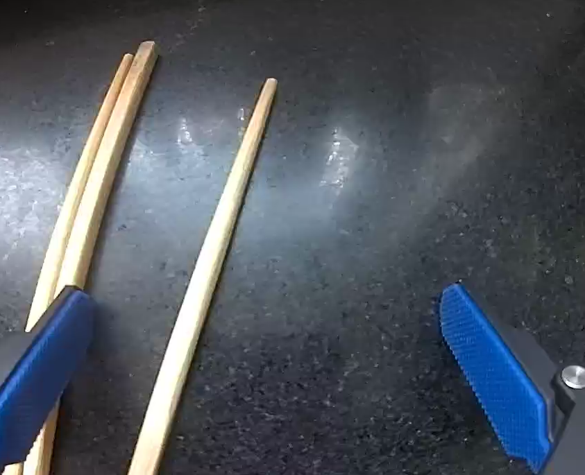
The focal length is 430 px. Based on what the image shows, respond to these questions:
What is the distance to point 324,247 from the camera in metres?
0.127

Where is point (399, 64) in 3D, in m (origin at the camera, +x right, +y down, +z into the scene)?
(0.042, -0.065, 0.150)

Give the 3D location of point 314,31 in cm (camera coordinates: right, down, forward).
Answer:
(0.9, -8.0, 15.3)

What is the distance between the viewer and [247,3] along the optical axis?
0.512 ft

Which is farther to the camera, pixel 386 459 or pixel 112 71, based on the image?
pixel 112 71

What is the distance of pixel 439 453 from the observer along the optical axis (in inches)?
4.34

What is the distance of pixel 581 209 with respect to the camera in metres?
0.136

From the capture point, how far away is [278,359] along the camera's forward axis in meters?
0.117

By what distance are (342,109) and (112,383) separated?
0.116 metres

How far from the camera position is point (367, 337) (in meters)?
0.120

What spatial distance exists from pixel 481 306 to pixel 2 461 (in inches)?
4.35

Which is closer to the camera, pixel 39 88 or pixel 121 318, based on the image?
pixel 121 318

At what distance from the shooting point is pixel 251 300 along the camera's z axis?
0.399 ft

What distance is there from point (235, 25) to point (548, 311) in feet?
0.517

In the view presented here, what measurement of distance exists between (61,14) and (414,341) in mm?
193

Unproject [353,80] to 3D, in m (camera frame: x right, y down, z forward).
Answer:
(0.023, -0.056, 0.146)

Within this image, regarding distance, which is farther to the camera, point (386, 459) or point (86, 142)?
point (86, 142)

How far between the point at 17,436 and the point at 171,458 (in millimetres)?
51

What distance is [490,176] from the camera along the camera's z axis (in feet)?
0.452

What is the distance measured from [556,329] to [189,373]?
11.8 cm

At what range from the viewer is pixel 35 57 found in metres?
0.144
